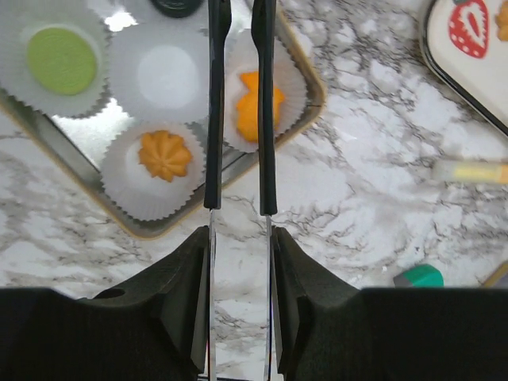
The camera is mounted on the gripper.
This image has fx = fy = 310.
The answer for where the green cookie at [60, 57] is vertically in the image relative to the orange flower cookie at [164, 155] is up.
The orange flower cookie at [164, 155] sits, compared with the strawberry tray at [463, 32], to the left in the photo.
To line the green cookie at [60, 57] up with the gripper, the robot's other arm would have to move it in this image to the right.
